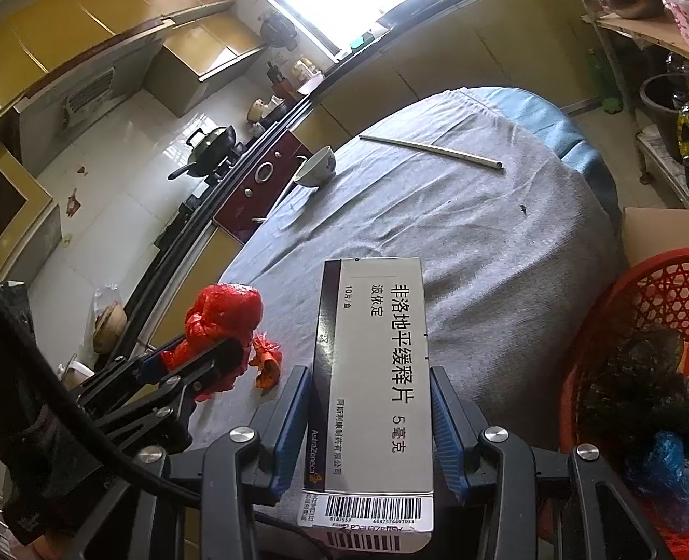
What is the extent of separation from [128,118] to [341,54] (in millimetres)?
1346

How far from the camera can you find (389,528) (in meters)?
0.075

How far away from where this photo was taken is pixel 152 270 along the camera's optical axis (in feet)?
3.947

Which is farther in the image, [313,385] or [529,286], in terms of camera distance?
[529,286]

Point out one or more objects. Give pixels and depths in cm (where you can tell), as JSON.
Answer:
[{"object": "red basket", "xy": [671, 287]}, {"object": "glossy cabinet doors", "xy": [49, 43]}, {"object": "medicine box", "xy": [374, 381], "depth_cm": 11.3}]

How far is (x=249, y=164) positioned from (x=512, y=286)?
1055mm

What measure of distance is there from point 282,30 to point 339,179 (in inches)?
67.85

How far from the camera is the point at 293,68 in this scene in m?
1.676

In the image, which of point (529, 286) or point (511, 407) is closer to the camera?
point (511, 407)

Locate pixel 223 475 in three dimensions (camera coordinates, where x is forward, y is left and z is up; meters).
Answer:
(0.062, 0.030, -0.046)

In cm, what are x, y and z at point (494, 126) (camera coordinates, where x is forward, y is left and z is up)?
(35.1, -19.4, 20.4)

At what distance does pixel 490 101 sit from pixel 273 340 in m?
0.498

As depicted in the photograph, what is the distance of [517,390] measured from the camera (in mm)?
173

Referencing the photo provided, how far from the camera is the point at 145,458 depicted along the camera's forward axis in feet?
0.212

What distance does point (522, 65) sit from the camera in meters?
1.004

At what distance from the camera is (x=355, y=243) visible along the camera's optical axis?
17.05 inches

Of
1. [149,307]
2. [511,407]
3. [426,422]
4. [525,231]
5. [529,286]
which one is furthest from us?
[149,307]

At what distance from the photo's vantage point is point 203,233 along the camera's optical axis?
2.882 feet
